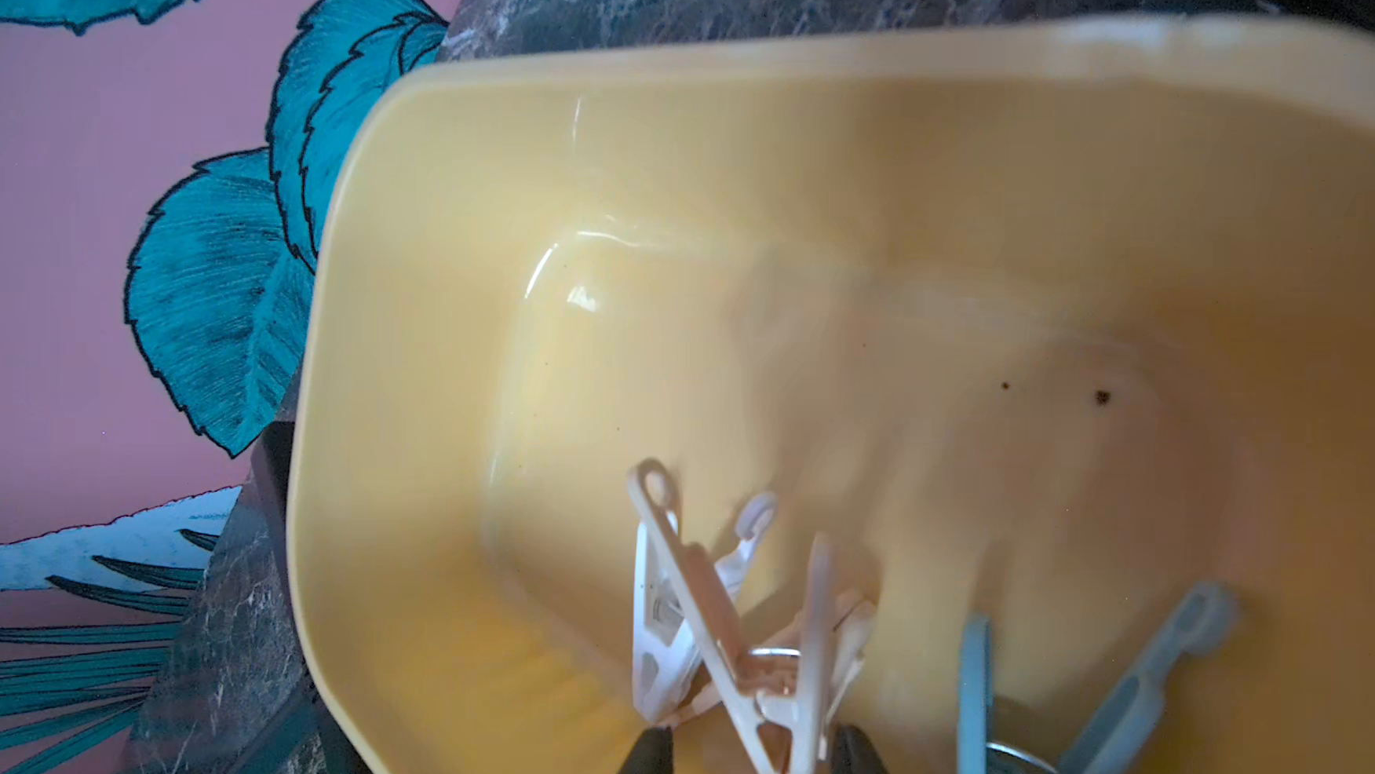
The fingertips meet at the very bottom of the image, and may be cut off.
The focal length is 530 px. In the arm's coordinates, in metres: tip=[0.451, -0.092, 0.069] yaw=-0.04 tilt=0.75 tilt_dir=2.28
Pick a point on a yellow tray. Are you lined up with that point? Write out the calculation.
Yellow tray: pixel (1070, 293)
Where the gripper would land if lowered straight down: (820, 695)
Error right in the picture ~ 0.050 m
Error up in the picture ~ 0.080 m
Picture right, in the arm's axes = (cos(yaw), sin(yaw)) = (cos(-0.04), sin(-0.04)) = (0.999, -0.040)
Picture up, in the arm's axes = (-sin(yaw), cos(yaw)) = (0.040, 0.999)
Move = error right * picture right + error up * picture up = 0.050 * (0.999, -0.040) + 0.080 * (0.040, 0.999) = (0.053, 0.078) m
Target = tip + move = (0.451, -0.092) + (0.053, 0.078) = (0.504, -0.014) m
Length of the move = sqrt(0.053**2 + 0.078**2) = 0.094 m
Lined up (within 0.02 m)? 0.094 >= 0.02, so no
